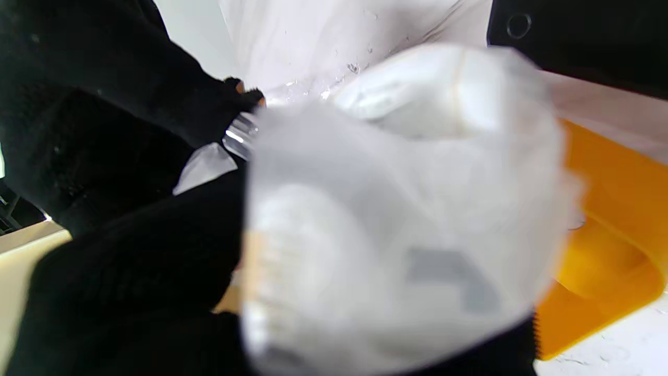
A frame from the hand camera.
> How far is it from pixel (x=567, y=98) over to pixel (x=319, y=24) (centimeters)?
27.8
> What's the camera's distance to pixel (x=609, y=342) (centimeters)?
18.4
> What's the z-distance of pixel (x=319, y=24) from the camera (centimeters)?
33.7
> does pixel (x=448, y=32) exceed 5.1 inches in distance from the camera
Yes.
